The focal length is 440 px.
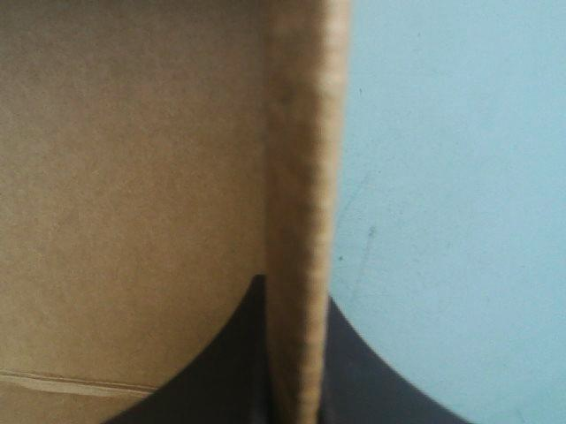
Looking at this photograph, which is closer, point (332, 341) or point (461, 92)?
point (332, 341)

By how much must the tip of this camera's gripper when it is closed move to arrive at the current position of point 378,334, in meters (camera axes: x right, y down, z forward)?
(0.081, 0.091, 0.255)

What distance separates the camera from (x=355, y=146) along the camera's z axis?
427 millimetres

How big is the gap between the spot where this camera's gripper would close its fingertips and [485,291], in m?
0.320

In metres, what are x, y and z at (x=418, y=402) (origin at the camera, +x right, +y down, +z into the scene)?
(0.021, 0.032, 0.066)

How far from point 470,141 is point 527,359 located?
0.647 ft

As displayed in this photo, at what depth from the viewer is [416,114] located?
17.06 inches

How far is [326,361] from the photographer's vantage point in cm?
7.8

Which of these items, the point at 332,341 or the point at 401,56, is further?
the point at 401,56

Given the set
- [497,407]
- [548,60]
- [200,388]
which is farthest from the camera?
[548,60]

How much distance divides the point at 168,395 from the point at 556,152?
448mm

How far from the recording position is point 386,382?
72mm

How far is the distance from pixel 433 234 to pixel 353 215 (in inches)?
2.92

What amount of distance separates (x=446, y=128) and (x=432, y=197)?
0.072 m

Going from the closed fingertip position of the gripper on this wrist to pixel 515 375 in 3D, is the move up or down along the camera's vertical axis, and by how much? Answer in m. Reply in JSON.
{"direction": "down", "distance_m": 0.120}

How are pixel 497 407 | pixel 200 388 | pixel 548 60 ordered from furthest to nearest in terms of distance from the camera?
pixel 548 60, pixel 497 407, pixel 200 388

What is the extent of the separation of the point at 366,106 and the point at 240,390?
15.66 inches

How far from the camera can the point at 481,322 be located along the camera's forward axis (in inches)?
14.83

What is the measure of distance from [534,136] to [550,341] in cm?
18.6

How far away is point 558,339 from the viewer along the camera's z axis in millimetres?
370

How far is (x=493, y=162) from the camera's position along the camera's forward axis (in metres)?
0.416

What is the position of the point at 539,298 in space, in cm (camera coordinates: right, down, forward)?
(22.2, 9.2, 38.0)

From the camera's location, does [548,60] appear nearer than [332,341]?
No

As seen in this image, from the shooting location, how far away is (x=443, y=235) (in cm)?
39.9

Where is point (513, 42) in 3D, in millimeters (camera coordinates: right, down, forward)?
(236, -152, 449)

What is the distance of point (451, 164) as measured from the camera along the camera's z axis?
41.7cm

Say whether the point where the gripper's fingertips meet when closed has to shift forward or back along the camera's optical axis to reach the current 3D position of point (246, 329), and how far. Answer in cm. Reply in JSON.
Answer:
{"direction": "back", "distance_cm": 3.3}
